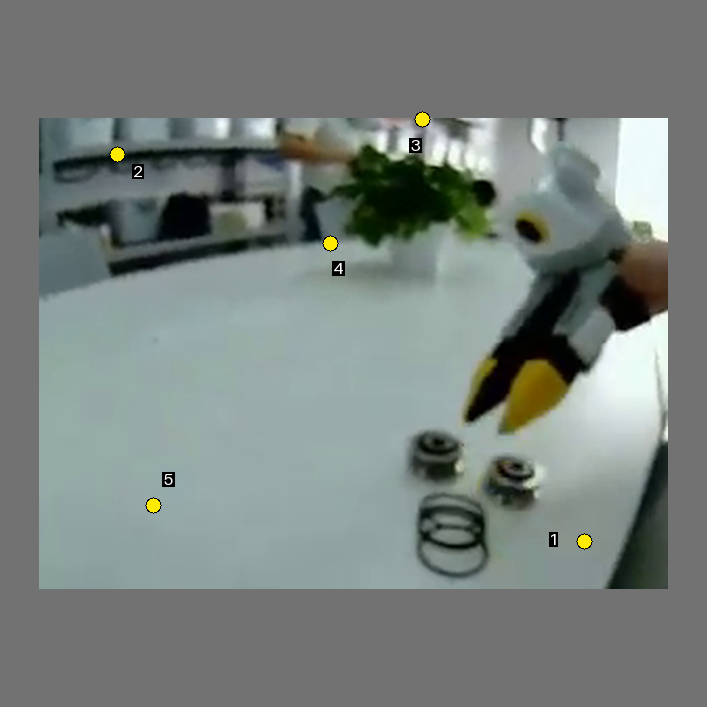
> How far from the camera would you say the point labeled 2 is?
1.87 m
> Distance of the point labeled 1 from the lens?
0.25 m
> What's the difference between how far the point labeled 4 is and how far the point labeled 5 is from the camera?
1.30 m
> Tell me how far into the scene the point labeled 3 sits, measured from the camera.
3.46 m
